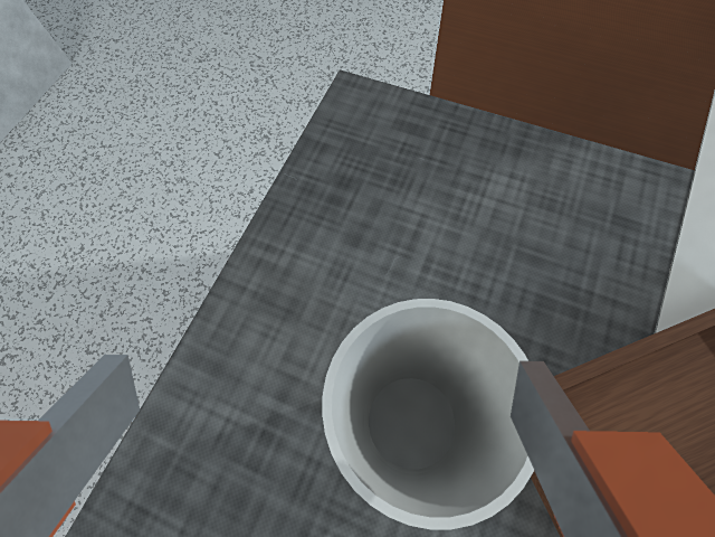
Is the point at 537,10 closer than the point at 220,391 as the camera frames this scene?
No

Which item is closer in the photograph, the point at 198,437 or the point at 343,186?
the point at 198,437

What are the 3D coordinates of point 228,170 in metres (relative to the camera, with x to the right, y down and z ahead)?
(-0.408, -0.309, 1.372)

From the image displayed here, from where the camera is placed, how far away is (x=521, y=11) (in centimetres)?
57.0

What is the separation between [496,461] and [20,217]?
1621 mm

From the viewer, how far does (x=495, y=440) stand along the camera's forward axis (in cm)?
15.7

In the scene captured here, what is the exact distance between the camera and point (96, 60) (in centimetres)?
159.1

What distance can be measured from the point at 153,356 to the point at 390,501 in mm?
1165

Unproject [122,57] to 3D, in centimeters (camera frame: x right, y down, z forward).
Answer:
(-86.3, -77.3, 159.2)

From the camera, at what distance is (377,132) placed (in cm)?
28.9

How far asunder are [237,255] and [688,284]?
253 millimetres

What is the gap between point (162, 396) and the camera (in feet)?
0.741

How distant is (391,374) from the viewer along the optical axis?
208mm

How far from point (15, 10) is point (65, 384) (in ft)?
3.837

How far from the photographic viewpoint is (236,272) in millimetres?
252

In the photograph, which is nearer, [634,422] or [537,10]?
[634,422]

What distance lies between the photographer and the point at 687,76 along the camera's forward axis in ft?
1.827
